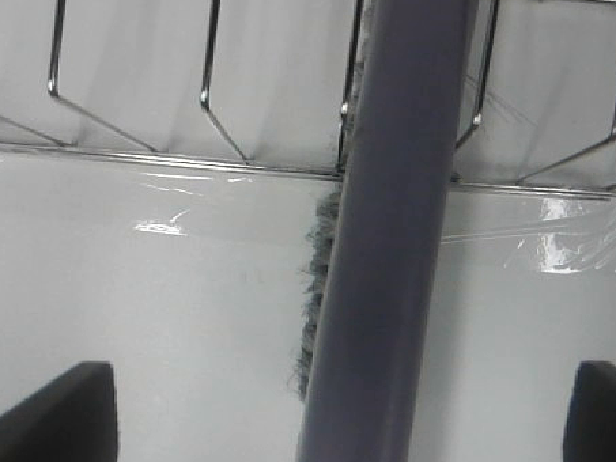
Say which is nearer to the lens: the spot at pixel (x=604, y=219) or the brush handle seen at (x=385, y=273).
Pretty sure it's the brush handle seen at (x=385, y=273).
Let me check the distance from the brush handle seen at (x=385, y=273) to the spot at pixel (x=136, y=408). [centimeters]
That's roughly 15.7 centimeters.
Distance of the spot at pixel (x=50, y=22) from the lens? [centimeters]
Maybe 29.2 centimeters.
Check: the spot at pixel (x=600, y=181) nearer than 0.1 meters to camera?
No.
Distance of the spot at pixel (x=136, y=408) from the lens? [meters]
Around 0.295 meters.
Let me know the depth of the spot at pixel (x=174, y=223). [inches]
Roughly 11.5 inches.
